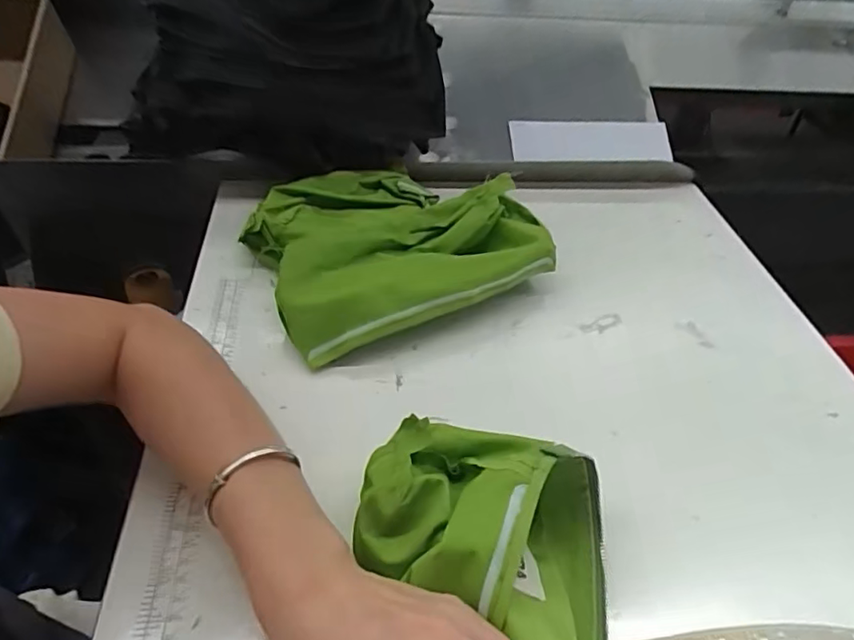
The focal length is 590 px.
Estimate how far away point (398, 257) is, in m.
0.491
